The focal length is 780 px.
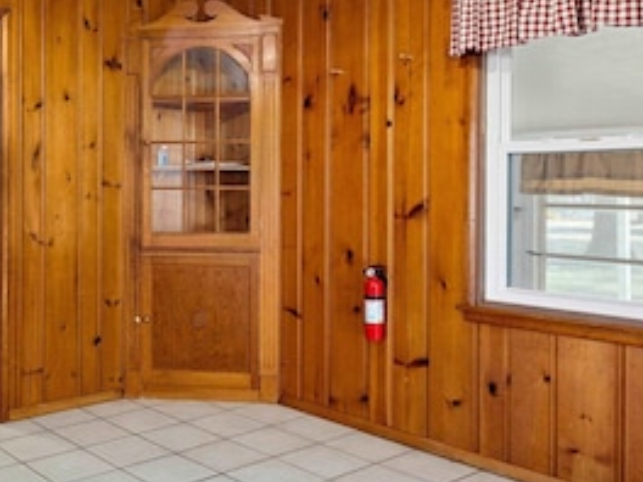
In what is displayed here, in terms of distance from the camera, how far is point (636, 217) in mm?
3297

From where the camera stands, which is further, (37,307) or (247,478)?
(37,307)

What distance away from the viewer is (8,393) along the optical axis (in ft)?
12.4

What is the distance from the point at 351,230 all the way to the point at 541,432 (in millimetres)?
1225

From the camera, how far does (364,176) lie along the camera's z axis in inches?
155

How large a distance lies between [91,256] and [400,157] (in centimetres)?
170

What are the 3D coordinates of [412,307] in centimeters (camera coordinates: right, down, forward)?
(39, 30, 380)

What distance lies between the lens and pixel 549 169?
11.4 feet

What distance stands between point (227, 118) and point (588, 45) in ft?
6.02

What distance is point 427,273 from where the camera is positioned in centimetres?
373

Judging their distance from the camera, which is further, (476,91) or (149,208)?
(149,208)

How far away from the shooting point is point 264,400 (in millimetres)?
4375

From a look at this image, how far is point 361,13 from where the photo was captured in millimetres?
3908

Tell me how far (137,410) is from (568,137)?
2456 millimetres

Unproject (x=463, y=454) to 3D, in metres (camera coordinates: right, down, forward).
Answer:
(0.58, 0.91, 3.65)

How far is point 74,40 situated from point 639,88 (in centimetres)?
261

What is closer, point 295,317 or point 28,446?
point 28,446

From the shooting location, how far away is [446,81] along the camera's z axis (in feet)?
11.9

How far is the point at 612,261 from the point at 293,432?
160 centimetres

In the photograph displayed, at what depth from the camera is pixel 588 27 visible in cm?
316

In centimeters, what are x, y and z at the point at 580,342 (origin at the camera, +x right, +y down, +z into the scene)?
(95, 38, 331)
